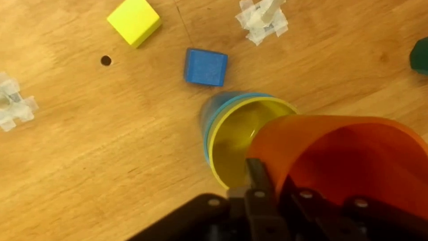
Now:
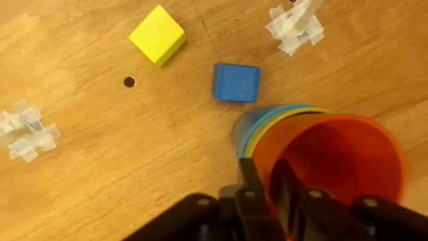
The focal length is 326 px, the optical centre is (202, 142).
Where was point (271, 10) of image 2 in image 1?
[241, 2]
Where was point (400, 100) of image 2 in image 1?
[352, 91]
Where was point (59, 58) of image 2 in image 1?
[38, 34]
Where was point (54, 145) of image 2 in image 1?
[31, 116]
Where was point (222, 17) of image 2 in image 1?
[196, 5]
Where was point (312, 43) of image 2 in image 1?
[277, 35]
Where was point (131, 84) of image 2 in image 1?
[108, 63]
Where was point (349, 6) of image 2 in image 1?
[312, 3]
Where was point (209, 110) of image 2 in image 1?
[180, 91]
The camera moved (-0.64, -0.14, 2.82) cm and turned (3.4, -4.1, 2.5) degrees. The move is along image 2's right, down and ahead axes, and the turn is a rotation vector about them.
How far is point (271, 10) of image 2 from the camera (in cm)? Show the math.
Same point in image 1: (241, 2)
Lens distortion: small
Without the rotation = (241, 2) rotated by (-3.4, 4.1, -2.5) degrees = (258, 21)
Parallax in x = 258 - 271 = -13 px
Pixels from centre = 258 - 202 = 56 px
Depth = (focal length * move right - pixels from centre * move ahead) / parallax = (326 * (-0.64) - 56 * 2.82) / (-13) = (-208.64 - 157.92) / (-13) = -366.56 / (-13) = 28.2 cm
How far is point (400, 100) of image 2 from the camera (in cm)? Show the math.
Same point in image 1: (352, 91)
Lens distortion: small
Without the rotation = (352, 91) rotated by (-3.4, 4.1, -2.5) degrees = (378, 102)
Parallax in x = 378 - 400 = -22 px
Pixels from centre = 378 - 202 = 176 px
Depth = (focal length * move right - pixels from centre * move ahead) / parallax = (326 * (-0.64) - 176 * 2.82) / (-22) = (-208.64 - 496.32) / (-22) = -704.96 / (-22) = 32.0 cm
